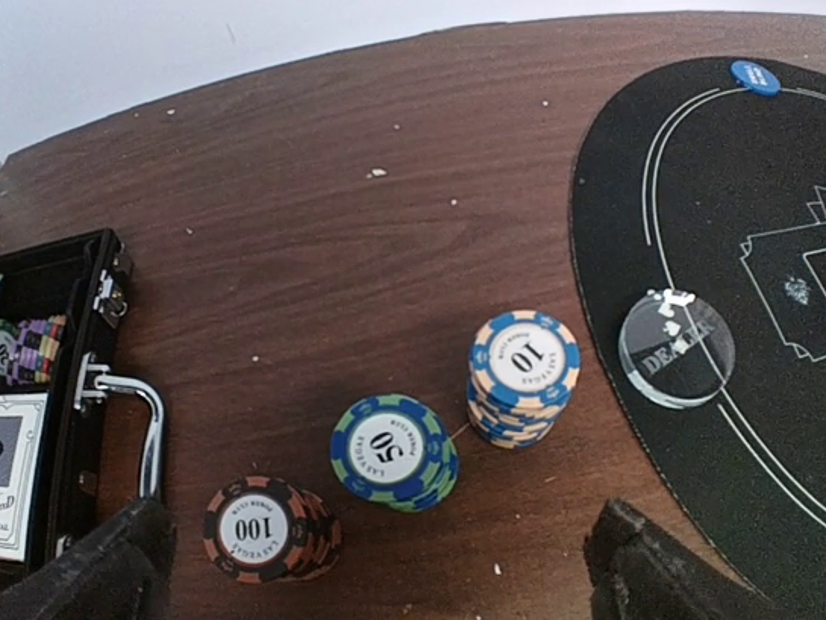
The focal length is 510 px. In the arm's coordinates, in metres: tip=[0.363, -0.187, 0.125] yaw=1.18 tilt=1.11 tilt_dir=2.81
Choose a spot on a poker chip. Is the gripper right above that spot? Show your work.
Poker chip: pixel (393, 449)
Where the gripper would land: (411, 578)
Gap right in the image ≈ -0.003 m
Gap up in the image ≈ 0.042 m
Image right, in the arm's axes = (cos(yaw), sin(yaw)) = (cos(1.18), sin(1.18)) = (0.381, 0.925)
Image up, in the arm's axes = (-sin(yaw), cos(yaw)) = (-0.925, 0.381)
Move = gap right × image right + gap up × image up = -0.003 × (0.381, 0.925) + 0.042 × (-0.925, 0.381) = (-0.040, 0.013) m
Target = tip + move = (0.363, -0.187) + (-0.040, 0.013) = (0.323, -0.174) m
Length of the move = √((-0.040)² + 0.013²) = 0.042 m
Lined up (within 0.02 m)? 0.042 ≥ 0.02, so no
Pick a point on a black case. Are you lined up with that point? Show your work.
Black case: pixel (55, 279)
Where the gripper would land: (411, 578)
Gap right in the image ≈ -0.219 m
Gap up in the image ≈ 0.154 m
Image right, in the arm's axes = (cos(yaw), sin(yaw)) = (cos(1.18), sin(1.18)) = (0.381, 0.925)
Image up, in the arm's axes = (-sin(yaw), cos(yaw)) = (-0.925, 0.381)
Move = gap right × image right + gap up × image up = -0.219 × (0.381, 0.925) + 0.154 × (-0.925, 0.381) = (-0.226, -0.144) m
Target = tip + move = (0.363, -0.187) + (-0.226, -0.144) = (0.137, -0.331) m
Length of the move = √((-0.226)² + (-0.144)²) = 0.268 m
Lined up (within 0.02 m)? 0.268 ≥ 0.02, so no
